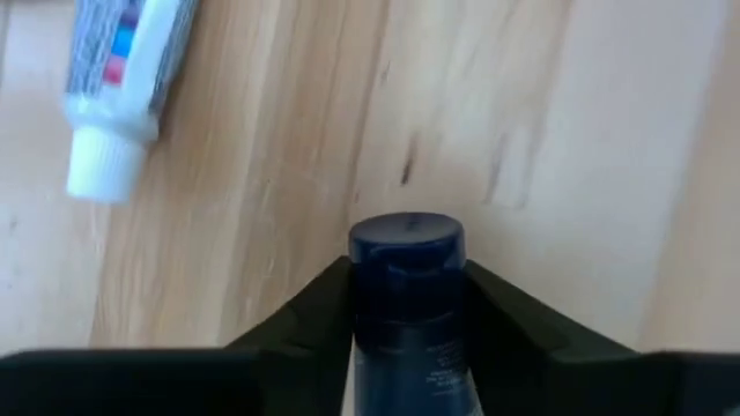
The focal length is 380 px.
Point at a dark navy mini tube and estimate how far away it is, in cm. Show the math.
Position in the image: (407, 246)
Opposite edges: (356, 317), (463, 313)
Span in pixels = √((463 − 356)² + (317 − 313)²) = 107 px
Physical span ≈ 2.6 cm
Distance = focal length × physical span / span in pixels = 380 × 2.6 / 107 = 9.2 cm
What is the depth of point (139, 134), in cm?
10.6
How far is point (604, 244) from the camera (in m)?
0.12
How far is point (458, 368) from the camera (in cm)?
9.1
